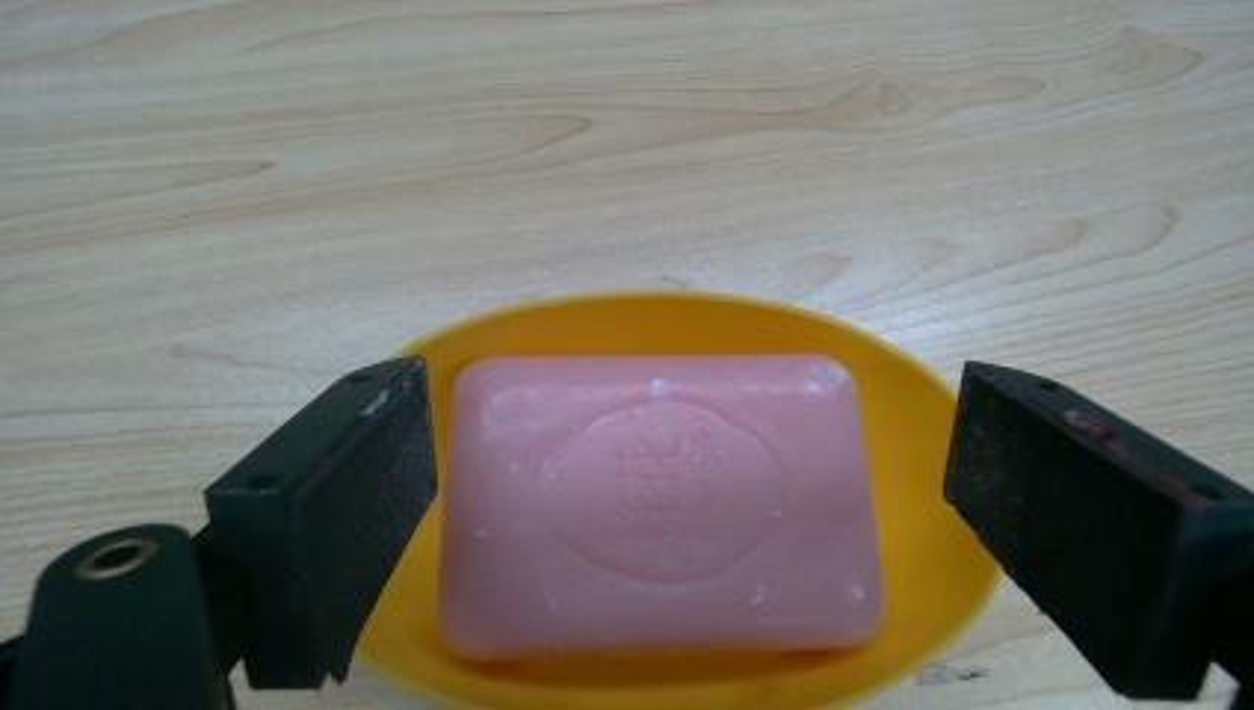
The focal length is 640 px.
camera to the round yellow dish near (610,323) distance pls around 12.7 cm
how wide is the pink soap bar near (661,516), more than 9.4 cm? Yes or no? no
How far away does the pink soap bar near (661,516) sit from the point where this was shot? around 10.9 cm
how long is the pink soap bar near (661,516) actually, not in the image around 7.4 cm
